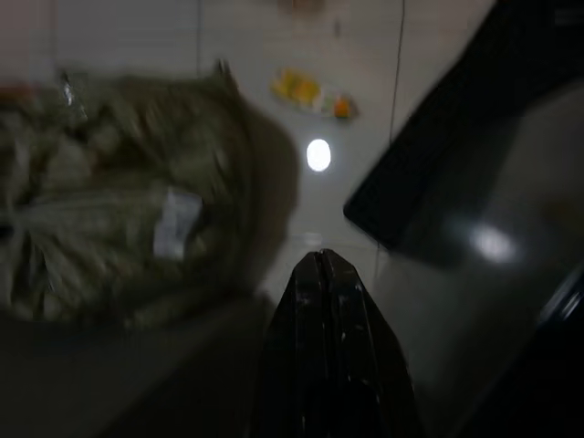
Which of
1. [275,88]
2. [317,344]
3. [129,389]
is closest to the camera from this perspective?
[317,344]

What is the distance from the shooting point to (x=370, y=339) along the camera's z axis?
71 millimetres

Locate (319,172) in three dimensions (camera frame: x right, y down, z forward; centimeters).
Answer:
(7.3, -13.0, 102.0)

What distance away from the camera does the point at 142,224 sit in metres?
0.71

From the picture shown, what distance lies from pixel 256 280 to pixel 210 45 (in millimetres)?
720

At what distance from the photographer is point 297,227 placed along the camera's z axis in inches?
41.29

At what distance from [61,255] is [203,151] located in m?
0.33

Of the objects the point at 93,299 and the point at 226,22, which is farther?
the point at 226,22

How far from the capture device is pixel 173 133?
72.4 cm

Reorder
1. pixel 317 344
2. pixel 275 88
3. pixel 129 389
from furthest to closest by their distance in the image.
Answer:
pixel 275 88 > pixel 129 389 > pixel 317 344

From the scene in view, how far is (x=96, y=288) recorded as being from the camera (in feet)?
2.27

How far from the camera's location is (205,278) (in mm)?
855

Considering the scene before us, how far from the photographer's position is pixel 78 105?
671 mm

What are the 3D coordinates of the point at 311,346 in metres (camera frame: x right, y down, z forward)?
(0.003, 0.025, 0.071)

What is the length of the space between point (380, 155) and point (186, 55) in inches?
26.31

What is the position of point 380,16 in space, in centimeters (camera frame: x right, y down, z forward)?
(22.8, -53.1, 94.6)

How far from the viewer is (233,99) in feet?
3.39

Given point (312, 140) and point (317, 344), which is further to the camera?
point (312, 140)

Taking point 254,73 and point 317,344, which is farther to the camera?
point 254,73

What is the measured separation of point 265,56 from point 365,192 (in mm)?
488

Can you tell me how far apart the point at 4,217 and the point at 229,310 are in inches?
20.48

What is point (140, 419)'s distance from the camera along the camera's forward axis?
590mm

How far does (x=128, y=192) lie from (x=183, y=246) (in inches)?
6.11
